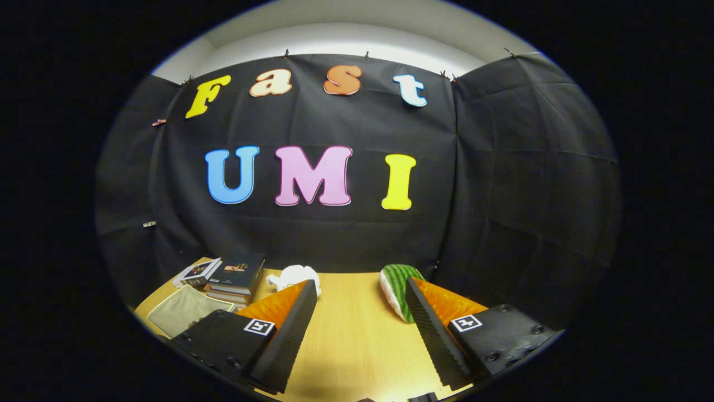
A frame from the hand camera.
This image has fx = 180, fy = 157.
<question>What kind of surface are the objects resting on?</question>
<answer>They are resting on a light wooden table.</answer>
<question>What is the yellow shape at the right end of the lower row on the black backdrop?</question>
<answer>A letter I</answer>
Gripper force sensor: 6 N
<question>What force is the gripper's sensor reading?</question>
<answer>6 N</answer>
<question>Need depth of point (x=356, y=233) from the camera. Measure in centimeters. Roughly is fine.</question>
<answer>92cm</answer>
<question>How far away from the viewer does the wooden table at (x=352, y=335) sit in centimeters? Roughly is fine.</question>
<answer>40cm</answer>
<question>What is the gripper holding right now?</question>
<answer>The gripper doesn't appear to be holding anything; its jaws are open with a gap between them.</answer>
